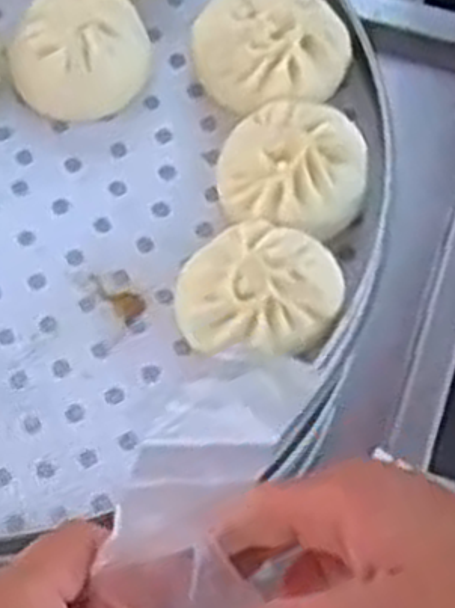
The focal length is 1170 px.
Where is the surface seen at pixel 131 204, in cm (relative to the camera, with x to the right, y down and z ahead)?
(-5.6, -5.8, 68.8)

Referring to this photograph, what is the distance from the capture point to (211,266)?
2.083 ft

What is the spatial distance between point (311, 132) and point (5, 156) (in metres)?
0.18

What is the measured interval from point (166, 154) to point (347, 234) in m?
0.12

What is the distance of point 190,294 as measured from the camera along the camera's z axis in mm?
639

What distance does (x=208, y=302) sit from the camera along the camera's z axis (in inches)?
24.73

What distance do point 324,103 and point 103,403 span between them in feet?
0.70

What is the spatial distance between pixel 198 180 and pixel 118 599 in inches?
14.60

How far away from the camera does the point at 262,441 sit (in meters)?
0.35

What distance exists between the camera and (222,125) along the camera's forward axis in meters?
0.71

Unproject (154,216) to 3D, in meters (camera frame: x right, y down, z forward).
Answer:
(-0.043, -0.050, 0.685)

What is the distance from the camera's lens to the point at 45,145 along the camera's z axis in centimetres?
70.1

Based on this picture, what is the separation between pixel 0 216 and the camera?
677 millimetres

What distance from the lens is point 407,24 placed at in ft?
3.08

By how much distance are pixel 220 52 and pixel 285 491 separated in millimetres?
376

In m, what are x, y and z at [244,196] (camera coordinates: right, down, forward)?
(0.009, -0.058, 0.660)

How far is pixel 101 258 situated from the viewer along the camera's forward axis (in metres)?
0.67

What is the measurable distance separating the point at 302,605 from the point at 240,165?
0.34 m
